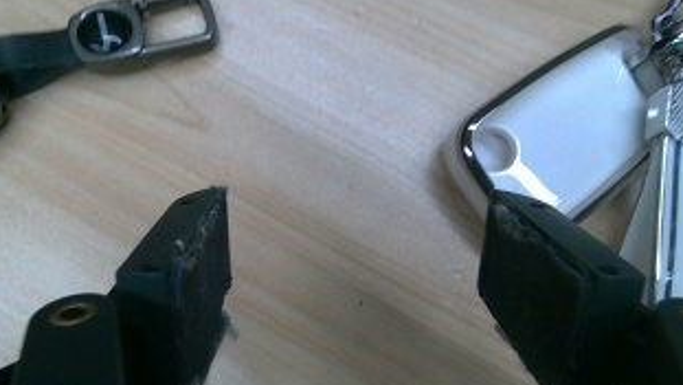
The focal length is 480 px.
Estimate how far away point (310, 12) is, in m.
0.152
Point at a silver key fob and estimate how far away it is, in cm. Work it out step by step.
Position in the image: (550, 146)
Opposite edges: (472, 204), (640, 88)
Size in the image = √((640 - 472)² + (204 - 88)²) = 204 px
Real size ≈ 5.9 cm
Distance from the camera = focal length · real size / size in the image = 480 · 5.9 / 204 = 13.9 cm
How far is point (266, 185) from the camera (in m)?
0.141
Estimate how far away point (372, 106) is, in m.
0.146
